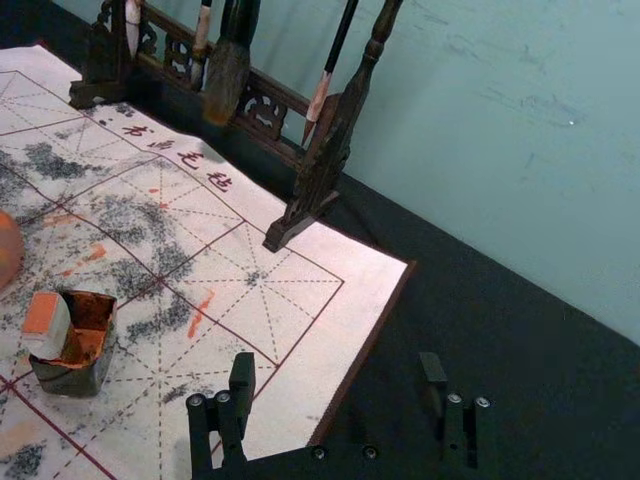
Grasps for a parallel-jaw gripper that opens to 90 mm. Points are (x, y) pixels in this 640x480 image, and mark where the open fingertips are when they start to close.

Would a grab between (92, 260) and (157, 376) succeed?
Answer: No

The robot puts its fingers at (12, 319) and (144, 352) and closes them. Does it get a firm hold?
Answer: Yes

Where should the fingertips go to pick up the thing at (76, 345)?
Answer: [[19, 328], [133, 339]]

